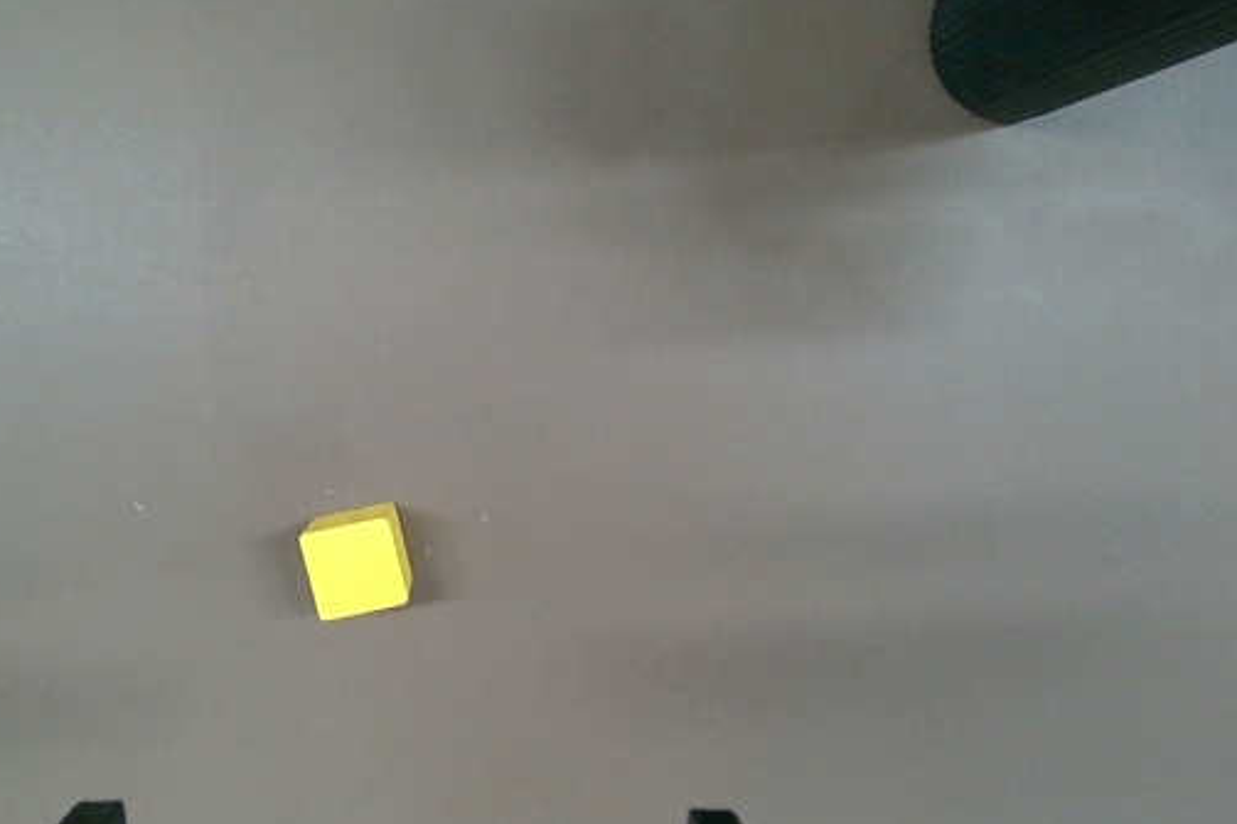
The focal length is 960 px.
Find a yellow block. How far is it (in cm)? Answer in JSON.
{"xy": [355, 549], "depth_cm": 50.6}
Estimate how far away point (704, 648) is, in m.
0.569
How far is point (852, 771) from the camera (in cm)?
58.3
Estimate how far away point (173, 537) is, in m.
0.555
